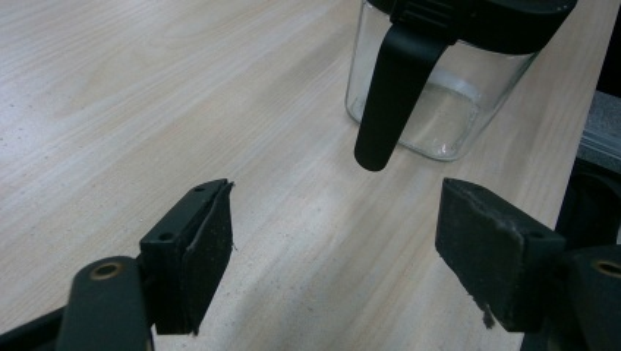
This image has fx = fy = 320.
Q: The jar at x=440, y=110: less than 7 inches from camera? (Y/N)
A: Y
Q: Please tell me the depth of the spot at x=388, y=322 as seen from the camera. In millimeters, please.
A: Approximately 125 millimeters
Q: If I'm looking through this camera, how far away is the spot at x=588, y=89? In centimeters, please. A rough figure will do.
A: Approximately 21 centimeters
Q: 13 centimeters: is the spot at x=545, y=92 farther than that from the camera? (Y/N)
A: Y
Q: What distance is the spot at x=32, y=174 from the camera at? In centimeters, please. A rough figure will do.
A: Approximately 16 centimeters
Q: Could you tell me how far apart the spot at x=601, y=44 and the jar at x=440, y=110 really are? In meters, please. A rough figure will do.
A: Approximately 0.20 meters
